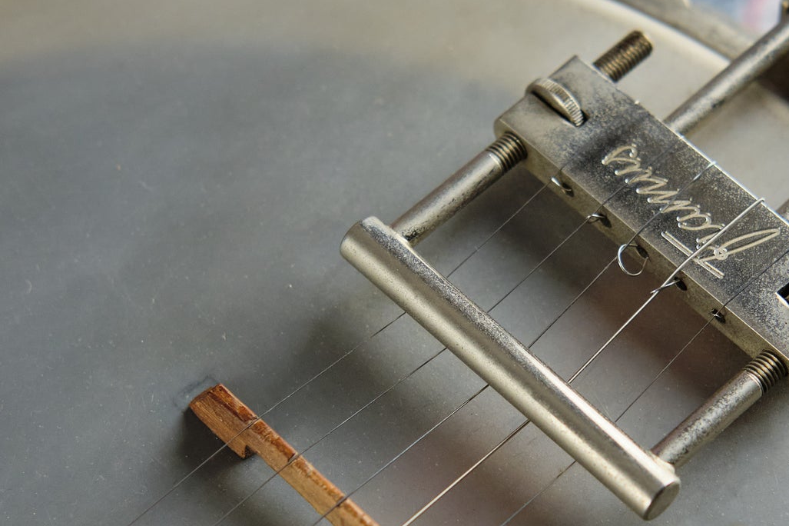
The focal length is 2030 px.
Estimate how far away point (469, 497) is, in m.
0.303
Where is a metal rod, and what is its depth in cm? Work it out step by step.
Pixel: (511, 367)
Edge pixels: (351, 231), (667, 504)
Apparent size = sqrt((667 - 351)^2 + (504 - 231)^2) = 418 px
Physical size ≈ 6.1 cm
Distance from the camera = focal length * physical size / apparent size = 2030 * 6.1 / 418 = 29.6 cm
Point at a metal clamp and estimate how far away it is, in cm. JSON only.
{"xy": [688, 221], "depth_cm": 31.1}
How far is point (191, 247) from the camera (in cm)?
32.1
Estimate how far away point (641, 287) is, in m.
0.320
